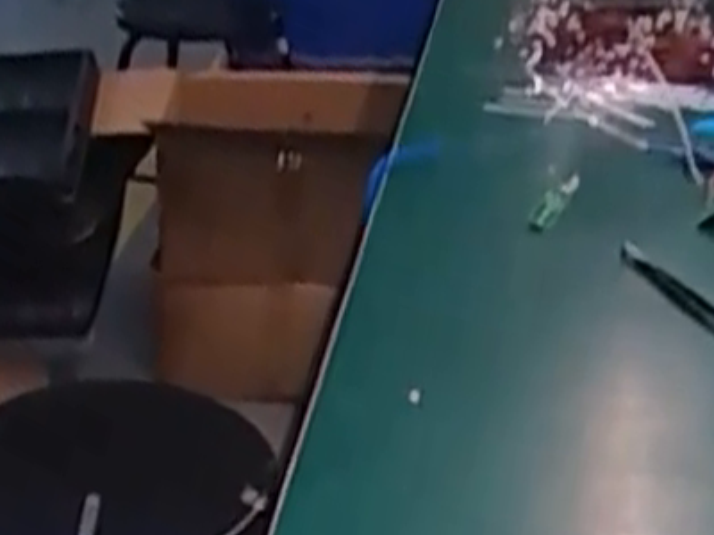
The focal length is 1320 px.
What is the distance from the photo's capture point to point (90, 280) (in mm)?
1587

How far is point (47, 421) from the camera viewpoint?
108.8cm

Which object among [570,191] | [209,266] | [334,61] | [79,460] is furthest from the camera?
[334,61]

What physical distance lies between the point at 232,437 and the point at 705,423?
0.481 meters

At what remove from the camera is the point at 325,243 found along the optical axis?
4.742 feet

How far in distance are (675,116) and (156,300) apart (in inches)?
36.26

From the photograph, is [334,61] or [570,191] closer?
[570,191]

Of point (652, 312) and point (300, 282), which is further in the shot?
point (300, 282)

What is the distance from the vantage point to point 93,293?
1.564 m

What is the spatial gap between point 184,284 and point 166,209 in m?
0.099

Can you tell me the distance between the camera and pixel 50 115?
1683 millimetres

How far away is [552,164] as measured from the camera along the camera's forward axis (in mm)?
981

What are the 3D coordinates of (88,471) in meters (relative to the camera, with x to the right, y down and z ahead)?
(-0.219, 0.166, 1.060)

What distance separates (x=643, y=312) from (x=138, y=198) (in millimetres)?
1240

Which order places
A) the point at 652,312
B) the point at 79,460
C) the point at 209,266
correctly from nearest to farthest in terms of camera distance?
the point at 652,312 → the point at 79,460 → the point at 209,266

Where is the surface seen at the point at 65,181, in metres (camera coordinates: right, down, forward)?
(-0.344, -0.101, 1.568)

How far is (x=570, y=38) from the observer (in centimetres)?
114.4

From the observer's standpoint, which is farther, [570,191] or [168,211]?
[168,211]

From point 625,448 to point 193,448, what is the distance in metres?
0.474

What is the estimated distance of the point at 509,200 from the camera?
929mm

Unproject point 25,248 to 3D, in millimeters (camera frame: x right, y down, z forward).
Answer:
(-366, -20, 1463)

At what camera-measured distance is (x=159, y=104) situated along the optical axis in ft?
6.257

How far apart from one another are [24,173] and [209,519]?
0.572 metres
